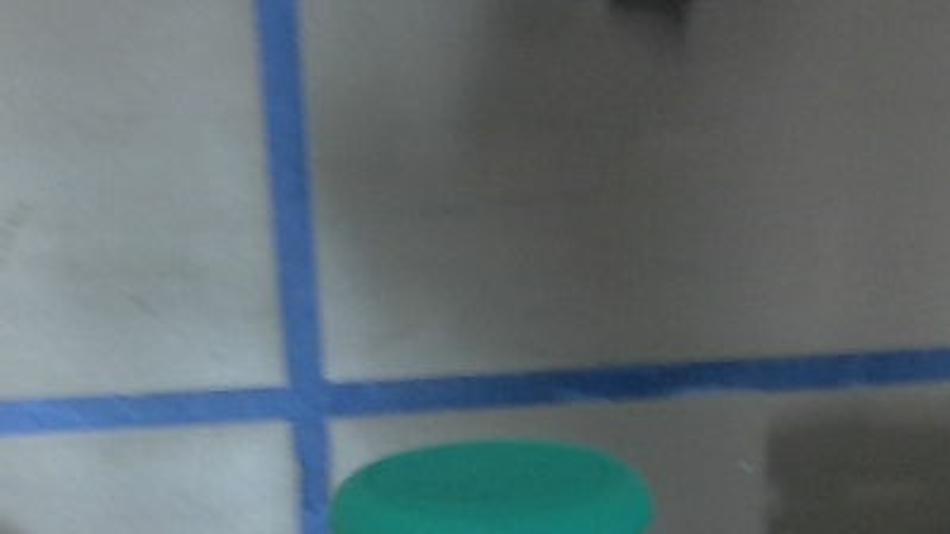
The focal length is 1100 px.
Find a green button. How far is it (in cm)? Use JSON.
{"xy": [498, 520], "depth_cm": 14.1}
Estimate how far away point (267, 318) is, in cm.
28.2
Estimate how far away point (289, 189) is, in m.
0.273
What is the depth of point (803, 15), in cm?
26.5
